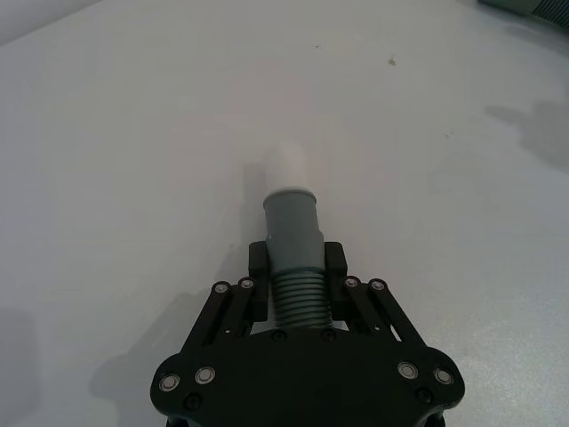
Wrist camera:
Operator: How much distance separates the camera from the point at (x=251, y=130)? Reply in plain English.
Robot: Estimated at 20.6 cm.
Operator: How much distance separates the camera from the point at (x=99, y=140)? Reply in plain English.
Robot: Estimated at 19.8 cm.
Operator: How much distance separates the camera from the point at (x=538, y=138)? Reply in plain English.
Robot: Estimated at 21.9 cm.
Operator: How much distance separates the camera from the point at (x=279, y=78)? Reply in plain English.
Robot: Estimated at 22.0 cm.
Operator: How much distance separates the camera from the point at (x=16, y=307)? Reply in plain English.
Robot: Estimated at 15.8 cm.
